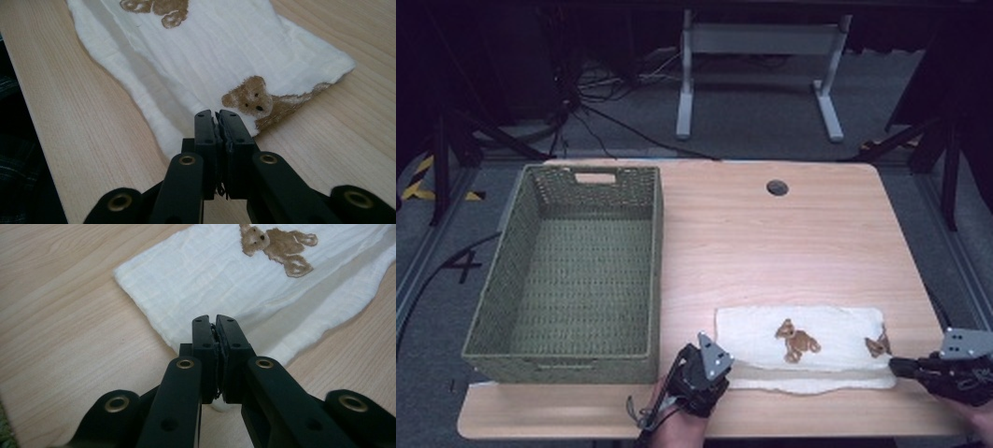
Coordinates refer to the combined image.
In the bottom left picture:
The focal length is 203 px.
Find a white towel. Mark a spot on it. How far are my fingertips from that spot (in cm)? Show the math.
Where the fingertips would meet: pixel (216, 347), depth ≈ 11.2 cm
White towel: pixel (210, 270), depth ≈ 17.7 cm
Forward = object depth - fingertip depth = 17.7 - 11.2 = 6.5 cm
Right of the fingertips ≈ 0.1 cm
Down from the fingertips ≈ -6.4 cm
Straight-line distance = √(forward² + right² + down²) = √(6.5² + 0.1² + (-6.4)²) = 9.1 cm
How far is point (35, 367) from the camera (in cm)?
13.0
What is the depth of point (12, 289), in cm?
16.0
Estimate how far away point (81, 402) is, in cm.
12.0
